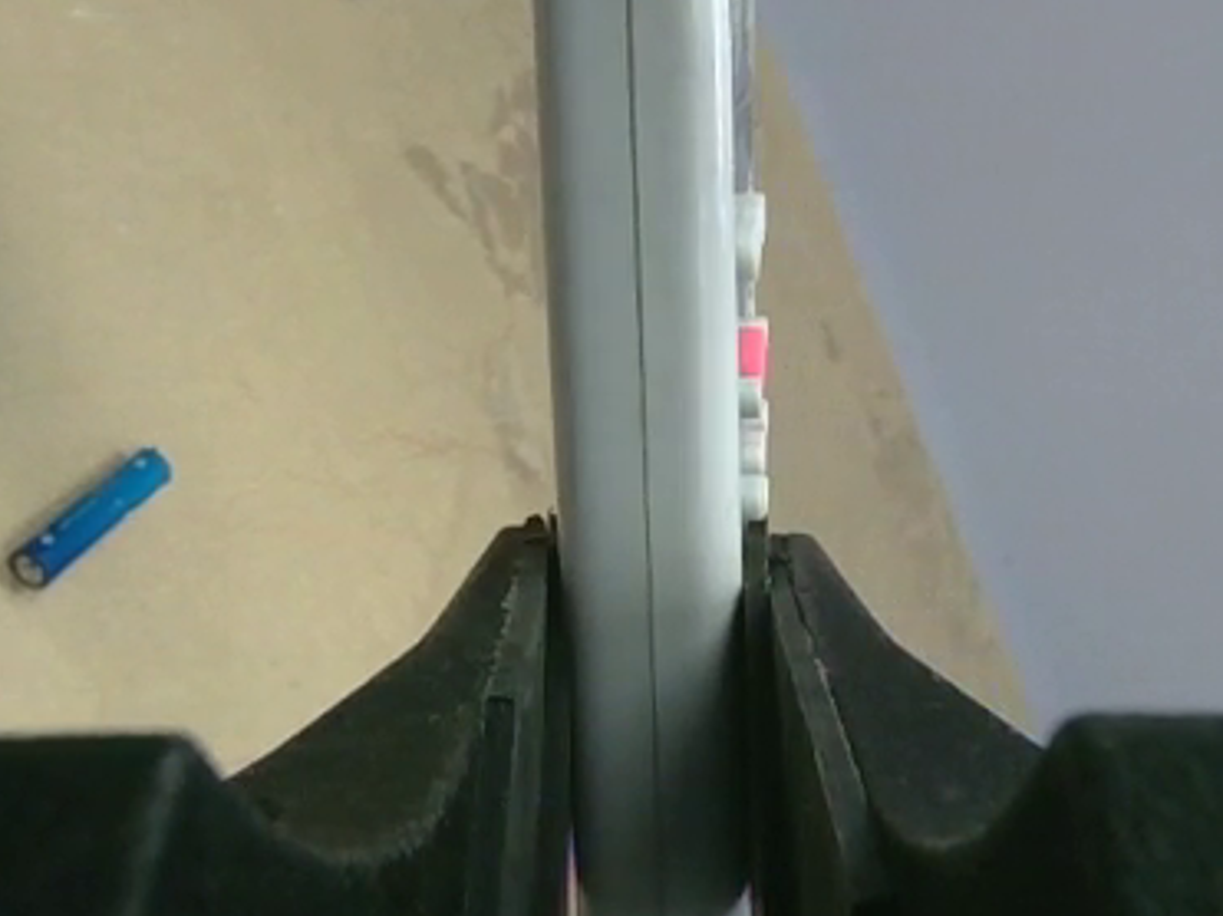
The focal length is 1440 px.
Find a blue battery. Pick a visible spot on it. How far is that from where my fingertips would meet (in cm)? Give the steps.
Where the fingertips would meet: at (664, 508), depth ≈ 14.8 cm
Blue battery: at (97, 512), depth ≈ 31.8 cm
Forward = object depth − fingertip depth = 31.8 − 14.8 = 17.0 cm
Right of the fingertips ≈ -12.9 cm
Down from the fingertips ≈ 3.1 cm
Total distance = √(forward² + right² + down²) = √(17.0² + (-12.9)² + 3.1²) = 21.6 cm
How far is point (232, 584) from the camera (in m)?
0.356
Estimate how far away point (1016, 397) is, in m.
0.802
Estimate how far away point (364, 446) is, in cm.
41.0
